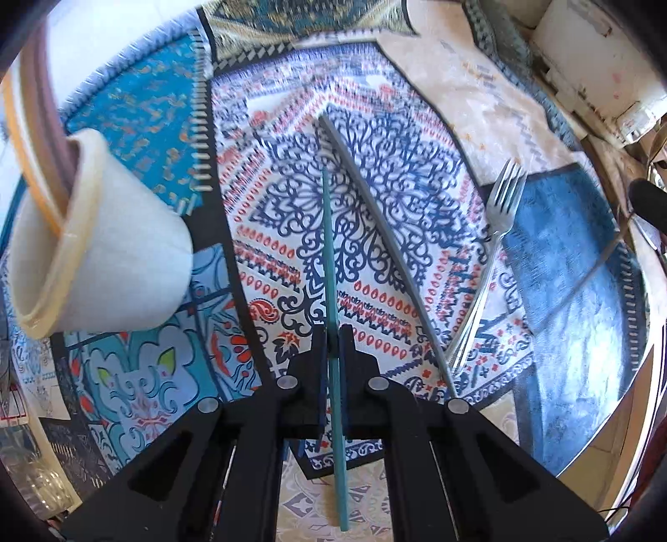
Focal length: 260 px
What is the true 3D distance from the point at 417,144 to the point at 455,76?
13 centimeters
I need to know if the point at 432,256 is closer than 7 centimeters to the camera.
no
Estimate depth: the point at 140,171.
15 centimeters
Tell me the distance from the camera to the point at 337,138.
15 centimeters
Need the farther of the point at 406,153 and the point at 122,216 from the camera.
the point at 406,153
How far apart are the point at 432,256 and the point at 140,171 in real space, point to point?
23 centimeters
Not the pixel distance, the real one: how far is the point at 406,153 from the point at 337,138?
5 centimeters
Depth estimate for the point at 455,76, please.
18 centimeters
